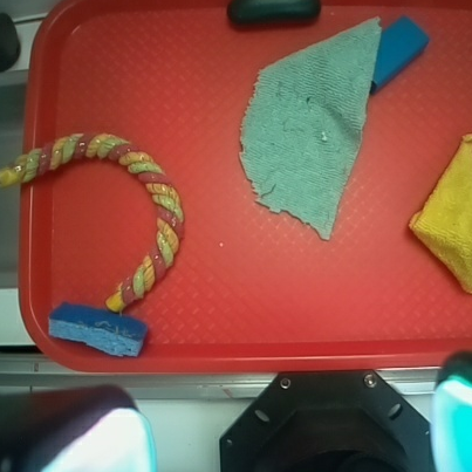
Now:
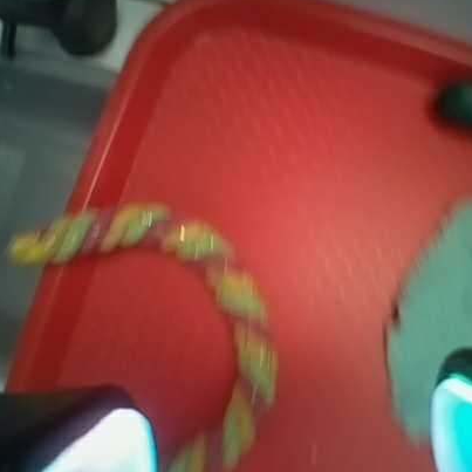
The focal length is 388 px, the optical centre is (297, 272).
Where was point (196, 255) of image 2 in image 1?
[110, 154]
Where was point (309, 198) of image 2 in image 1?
[169, 98]
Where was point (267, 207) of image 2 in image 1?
[145, 112]
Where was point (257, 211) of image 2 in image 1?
[140, 116]
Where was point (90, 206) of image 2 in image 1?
[36, 147]
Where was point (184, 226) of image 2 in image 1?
[97, 138]
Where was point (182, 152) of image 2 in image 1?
[84, 99]
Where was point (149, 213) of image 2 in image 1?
[73, 137]
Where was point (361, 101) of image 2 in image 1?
[183, 33]
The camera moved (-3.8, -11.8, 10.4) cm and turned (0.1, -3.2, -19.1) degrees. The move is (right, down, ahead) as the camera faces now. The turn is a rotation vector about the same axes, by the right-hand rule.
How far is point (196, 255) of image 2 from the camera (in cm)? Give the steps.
Same point in image 1: (110, 154)
Lens distortion: small
Corrected for the turn = (110, 154) rotated by (-0.1, 3.2, 19.1) degrees = (183, 107)
Shift in y = 107 - 255 = -148 px
Pixels from centre = 107 - 272 = -165 px
Depth = (focal length * move down - pixels from centre * move ahead) / shift = (388 * (-11.8) - (-165) * 10.4) / (-148) = (-4578.4 - (-1716)) / (-148) = -2862.4 / (-148) = 19.3 cm
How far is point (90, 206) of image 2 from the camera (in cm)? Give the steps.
Same point in image 1: (36, 147)
Lens distortion: too large to triangulate
Estimated depth: about 17.7 cm
